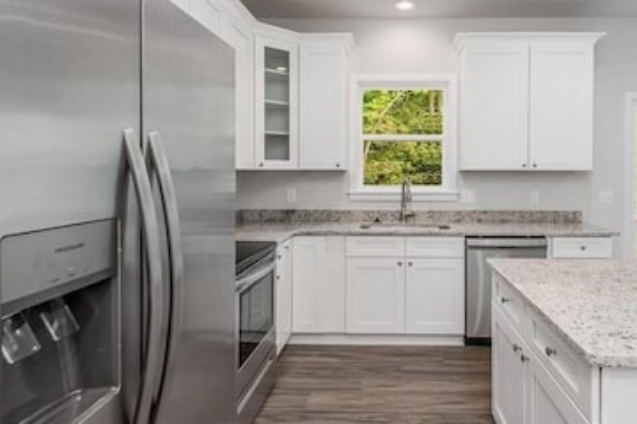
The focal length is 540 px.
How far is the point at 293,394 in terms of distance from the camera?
10.5 feet

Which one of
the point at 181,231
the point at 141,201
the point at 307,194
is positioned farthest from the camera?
the point at 307,194

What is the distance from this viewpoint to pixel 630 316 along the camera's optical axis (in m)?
1.54

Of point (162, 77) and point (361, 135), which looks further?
point (361, 135)

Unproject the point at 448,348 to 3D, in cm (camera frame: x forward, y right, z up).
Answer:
(397, 97, -101)

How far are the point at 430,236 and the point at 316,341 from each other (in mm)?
1179

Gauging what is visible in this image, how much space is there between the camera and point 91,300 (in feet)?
3.28

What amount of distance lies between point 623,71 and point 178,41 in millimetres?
4376

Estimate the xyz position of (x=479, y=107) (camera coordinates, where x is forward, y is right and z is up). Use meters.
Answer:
(4.14, 1.30, 0.84)

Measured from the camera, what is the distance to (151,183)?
1070 millimetres

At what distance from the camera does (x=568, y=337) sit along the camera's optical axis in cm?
139

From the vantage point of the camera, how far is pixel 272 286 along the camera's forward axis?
11.1ft

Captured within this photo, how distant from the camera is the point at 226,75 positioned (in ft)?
5.04

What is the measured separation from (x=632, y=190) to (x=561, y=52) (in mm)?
1414

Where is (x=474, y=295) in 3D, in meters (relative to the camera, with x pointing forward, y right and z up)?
(3.92, 1.17, -0.62)

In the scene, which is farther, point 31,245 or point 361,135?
point 361,135

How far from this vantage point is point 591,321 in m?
1.50

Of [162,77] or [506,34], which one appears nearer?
[162,77]

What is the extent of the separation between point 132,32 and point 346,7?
3580mm

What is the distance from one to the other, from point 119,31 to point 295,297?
3265 mm

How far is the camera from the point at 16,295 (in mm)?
773

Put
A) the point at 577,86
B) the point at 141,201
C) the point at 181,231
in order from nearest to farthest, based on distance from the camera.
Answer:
the point at 141,201
the point at 181,231
the point at 577,86

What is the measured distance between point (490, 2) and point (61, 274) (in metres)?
4.00
